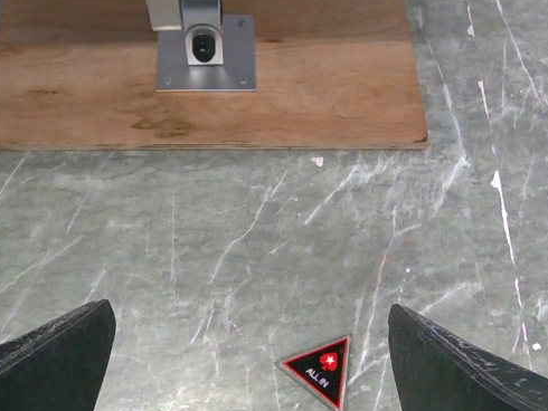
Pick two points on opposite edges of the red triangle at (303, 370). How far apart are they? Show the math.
Physical size ≈ 5.4 cm
Opposite edges: (280, 368), (346, 375)
Size in the image = √((346 - 280)² + (375 - 368)²) = 66 px
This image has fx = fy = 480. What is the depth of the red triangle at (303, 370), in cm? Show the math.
Depth = focal length × physical size / size in the image = 480 × 5.4 / 66 = 39.3 cm
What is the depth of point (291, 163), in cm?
47.2
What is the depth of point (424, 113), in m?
0.500
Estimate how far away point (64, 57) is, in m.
0.488
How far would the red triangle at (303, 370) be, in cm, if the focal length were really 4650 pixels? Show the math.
Depth = focal length × physical size / size in the image = 4650 × 5.4 / 66 = 380.5 cm
